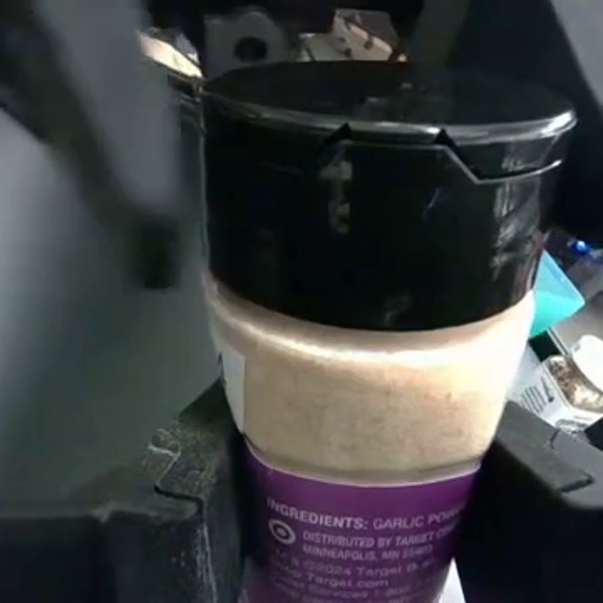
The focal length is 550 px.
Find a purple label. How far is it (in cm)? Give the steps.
Location: (355, 541)
Endpoints: (258, 527), (452, 540)
Apparent span = √((452 - 258)² + (540 - 527)²) = 194 px
Actual span ≈ 2.8 cm
Depth = focal length · actual span / apparent span = 550 · 2.8 / 194 = 7.9 cm
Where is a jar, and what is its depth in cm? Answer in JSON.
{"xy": [575, 386], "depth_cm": 36.9}
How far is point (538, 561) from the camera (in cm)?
6.6
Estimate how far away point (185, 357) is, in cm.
32.4
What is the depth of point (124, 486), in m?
0.060
